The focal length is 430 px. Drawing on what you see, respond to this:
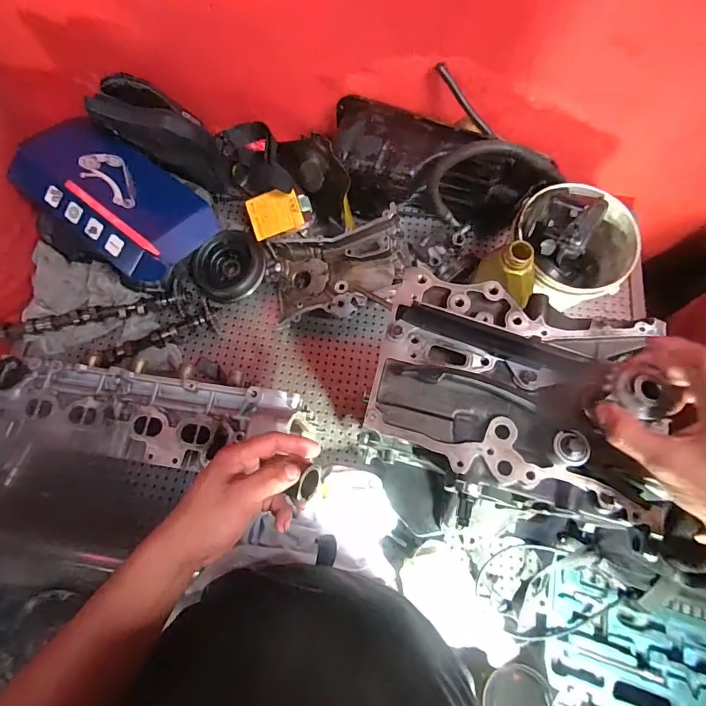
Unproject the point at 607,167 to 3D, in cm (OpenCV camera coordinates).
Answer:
(51.5, -38.0, 88.4)

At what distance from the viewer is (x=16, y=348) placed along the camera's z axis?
2.667 feet

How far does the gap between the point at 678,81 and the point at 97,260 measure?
1.068 m

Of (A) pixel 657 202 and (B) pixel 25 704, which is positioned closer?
(B) pixel 25 704

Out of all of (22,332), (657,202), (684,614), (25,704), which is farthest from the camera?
(657,202)

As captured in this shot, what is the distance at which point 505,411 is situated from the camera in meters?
0.426

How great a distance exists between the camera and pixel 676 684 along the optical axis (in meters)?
0.662

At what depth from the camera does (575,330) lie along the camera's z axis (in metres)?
0.452

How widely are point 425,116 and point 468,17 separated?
157 mm

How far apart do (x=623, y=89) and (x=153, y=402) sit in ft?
3.046

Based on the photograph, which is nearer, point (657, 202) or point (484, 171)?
point (484, 171)

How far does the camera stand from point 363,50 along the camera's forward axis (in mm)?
742

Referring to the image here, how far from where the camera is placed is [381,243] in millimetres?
781

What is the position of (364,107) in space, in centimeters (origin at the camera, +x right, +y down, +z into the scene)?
(1.9, -45.5, 77.7)

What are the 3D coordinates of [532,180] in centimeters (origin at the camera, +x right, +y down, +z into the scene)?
(33.2, -32.4, 80.6)

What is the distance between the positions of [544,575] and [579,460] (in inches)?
17.27

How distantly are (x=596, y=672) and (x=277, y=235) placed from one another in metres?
0.890

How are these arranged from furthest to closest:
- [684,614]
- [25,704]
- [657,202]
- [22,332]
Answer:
1. [657,202]
2. [22,332]
3. [684,614]
4. [25,704]

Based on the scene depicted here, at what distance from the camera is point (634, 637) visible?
2.272 feet

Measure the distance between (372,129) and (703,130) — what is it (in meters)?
0.600

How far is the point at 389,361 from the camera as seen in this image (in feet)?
1.420

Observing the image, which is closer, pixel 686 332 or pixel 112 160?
pixel 112 160

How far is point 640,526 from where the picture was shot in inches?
15.67
